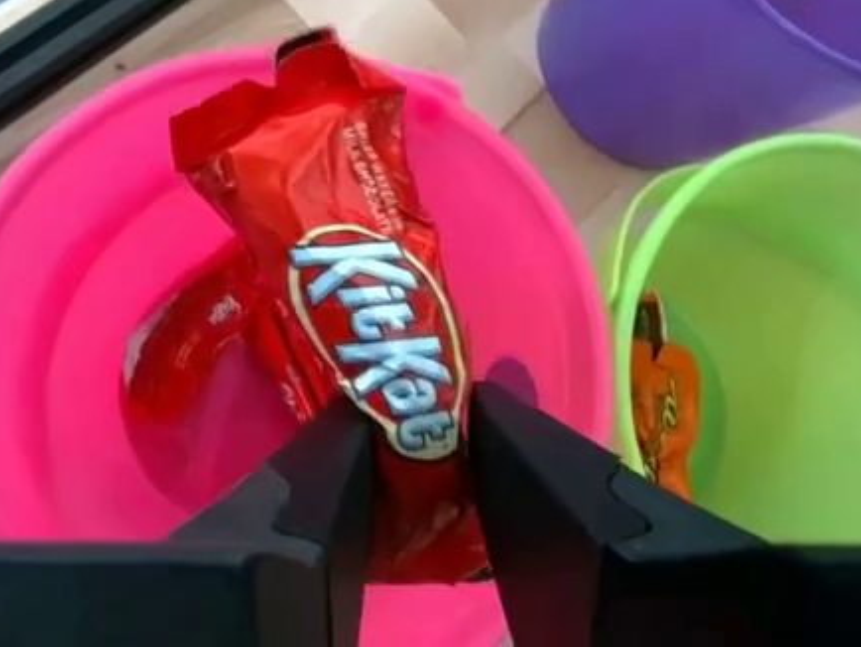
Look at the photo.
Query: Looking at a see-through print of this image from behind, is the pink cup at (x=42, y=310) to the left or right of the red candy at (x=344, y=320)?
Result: right
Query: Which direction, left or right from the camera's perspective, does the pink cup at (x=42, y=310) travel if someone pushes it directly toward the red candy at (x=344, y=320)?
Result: right
